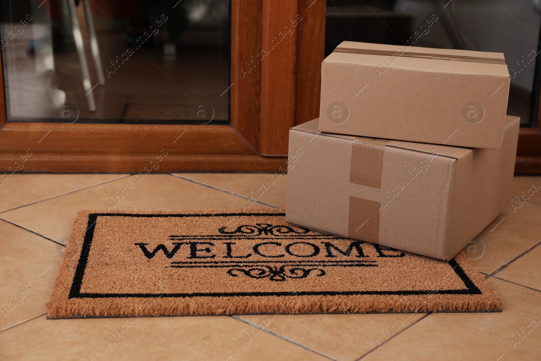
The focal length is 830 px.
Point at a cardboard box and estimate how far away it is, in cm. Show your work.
Location: (397, 189)
Endpoints: (287, 182), (510, 194)
Apparent span = √((510 - 287)² + (194 - 182)²) = 223 px
Real span ≈ 32.4 cm
Distance from the camera = focal length × real span / apparent span = 830 × 32.4 / 223 = 120.6 cm
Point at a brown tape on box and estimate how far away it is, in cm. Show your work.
Location: (418, 55)
Endpoints: (335, 49), (503, 60)
Apparent span = √((503 - 335)² + (60 - 49)²) = 168 px
Real span ≈ 24.9 cm
Distance from the camera = focal length × real span / apparent span = 830 × 24.9 / 168 = 123.0 cm
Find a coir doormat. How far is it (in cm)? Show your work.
Location: (245, 270)
Endpoints: (63, 261), (495, 293)
Apparent span = √((495 - 63)² + (293 - 261)²) = 433 px
Real span ≈ 59.9 cm
Distance from the camera = focal length × real span / apparent span = 830 × 59.9 / 433 = 114.8 cm
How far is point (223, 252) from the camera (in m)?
1.202
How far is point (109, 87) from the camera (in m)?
1.560
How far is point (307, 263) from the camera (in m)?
1.175
